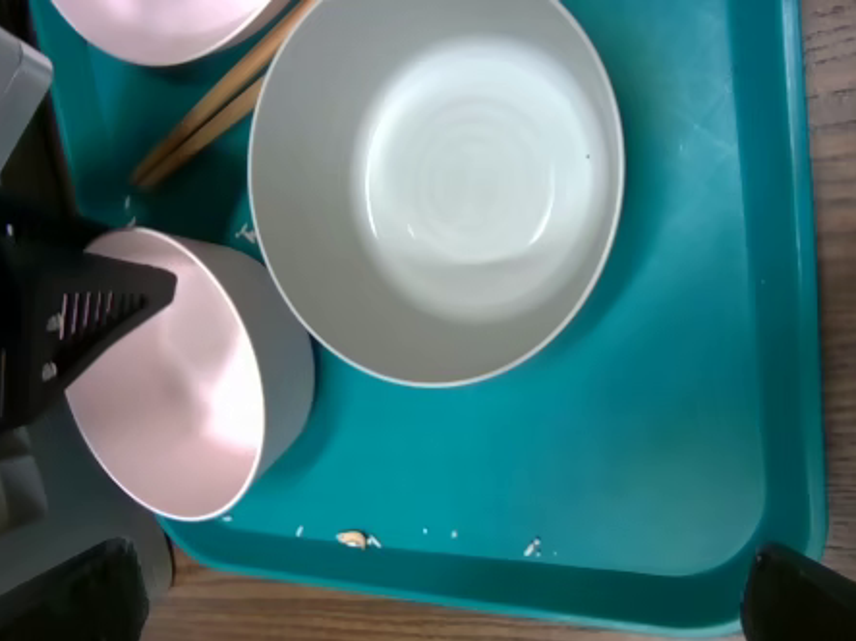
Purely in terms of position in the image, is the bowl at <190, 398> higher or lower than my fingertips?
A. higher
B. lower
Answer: A
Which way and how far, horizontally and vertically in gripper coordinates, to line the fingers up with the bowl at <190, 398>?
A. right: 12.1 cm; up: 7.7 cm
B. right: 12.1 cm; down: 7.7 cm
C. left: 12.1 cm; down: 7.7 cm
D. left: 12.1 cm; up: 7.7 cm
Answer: C
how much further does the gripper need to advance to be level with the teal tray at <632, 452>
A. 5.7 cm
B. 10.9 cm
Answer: B
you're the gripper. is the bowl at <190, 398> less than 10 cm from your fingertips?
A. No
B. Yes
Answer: A
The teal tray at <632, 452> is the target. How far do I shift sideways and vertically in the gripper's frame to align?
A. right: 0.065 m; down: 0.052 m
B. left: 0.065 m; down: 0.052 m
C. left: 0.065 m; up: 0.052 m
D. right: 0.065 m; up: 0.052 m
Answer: A
